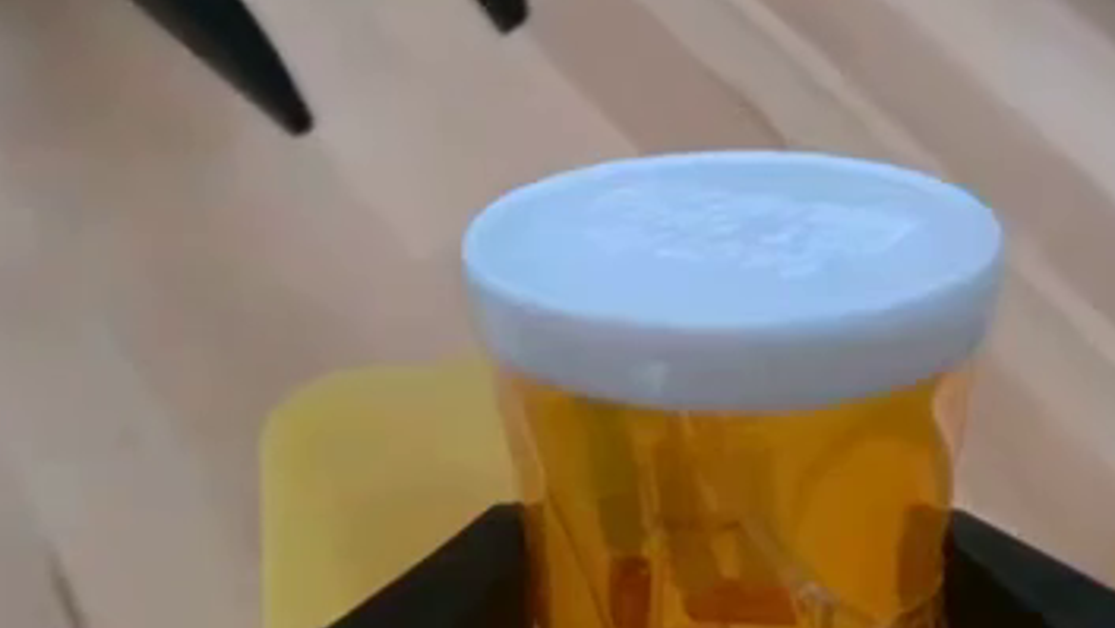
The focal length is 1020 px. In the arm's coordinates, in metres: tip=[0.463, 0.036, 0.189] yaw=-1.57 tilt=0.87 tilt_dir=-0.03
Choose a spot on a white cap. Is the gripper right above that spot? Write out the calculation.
White cap: at (731, 247)
Where the gripper would land: (735, 544)
Error right in the image ≈ -0.003 m
Error up in the image ≈ 0.016 m
Image right, in the arm's axes = (cos(yaw), sin(yaw)) = (cos(-1.57), sin(-1.57)) = (0.001, -1.000)
Image up, in the arm's axes = (-sin(yaw), cos(yaw)) = (1.000, 0.001)
Move = error right × image right + error up × image up = -0.003 × (0.001, -1.000) + 0.016 × (1.000, 0.001) = (0.016, 0.003) m
New position = tip + move = (0.463, 0.036) + (0.016, 0.003) = (0.479, 0.039) m
Distance to move = √(0.016² + 0.003²) = 0.016 m
Lined up (within 0.02 m)? 0.016 < 0.02, so yes
